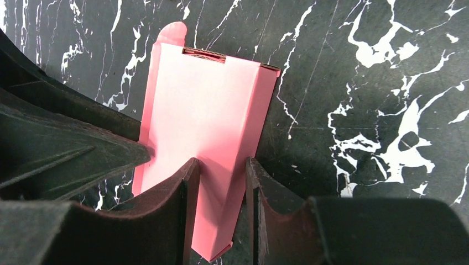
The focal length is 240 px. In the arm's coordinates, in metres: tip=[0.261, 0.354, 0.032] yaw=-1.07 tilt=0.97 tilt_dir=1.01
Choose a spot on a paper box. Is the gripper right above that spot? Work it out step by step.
Paper box: pixel (214, 86)
Spot straight below the gripper: (222, 163)
Error right in the image: about 0.001 m
Error up in the image: about 0.046 m
Image right, in the arm's axes = (cos(yaw), sin(yaw)) = (cos(-1.07), sin(-1.07)) = (0.480, -0.877)
Image up, in the arm's axes = (-sin(yaw), cos(yaw)) = (0.877, 0.480)
Move = error right * image right + error up * image up = 0.001 * (0.480, -0.877) + 0.046 * (0.877, 0.480) = (0.041, 0.021) m
New position = tip + move = (0.261, 0.354) + (0.041, 0.021) = (0.302, 0.375) m
Distance to move = sqrt(0.041^2 + 0.021^2) = 0.046 m
Lined up (within 0.02 m)? 0.046 >= 0.02, so no
